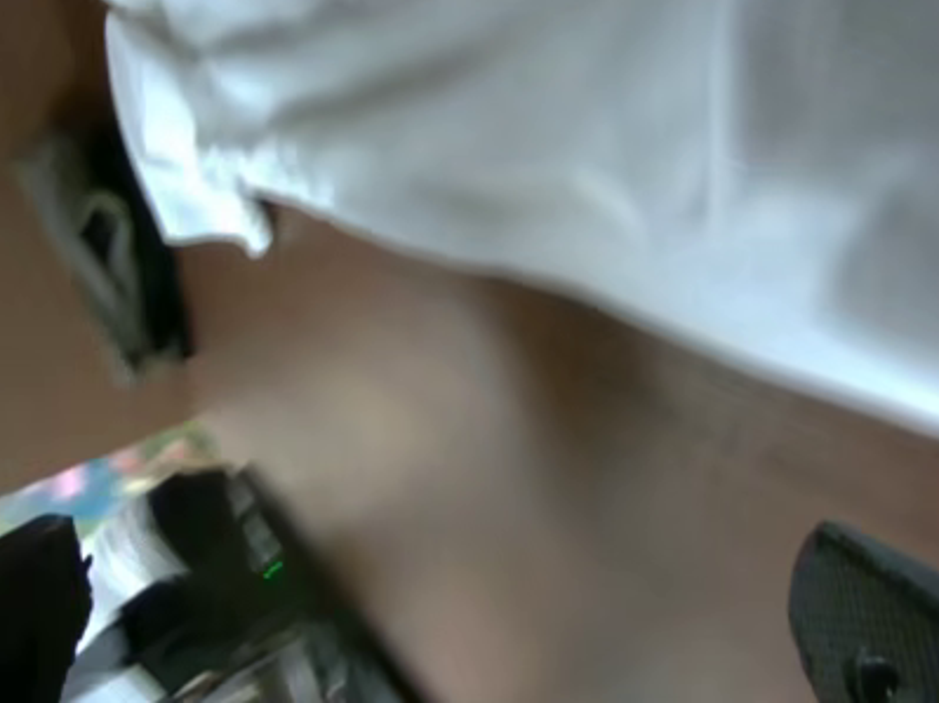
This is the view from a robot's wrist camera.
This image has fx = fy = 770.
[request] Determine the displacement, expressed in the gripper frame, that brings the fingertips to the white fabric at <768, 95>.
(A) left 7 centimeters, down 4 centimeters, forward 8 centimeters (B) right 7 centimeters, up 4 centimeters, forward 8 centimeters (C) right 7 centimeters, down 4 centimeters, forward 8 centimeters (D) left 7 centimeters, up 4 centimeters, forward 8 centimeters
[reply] B
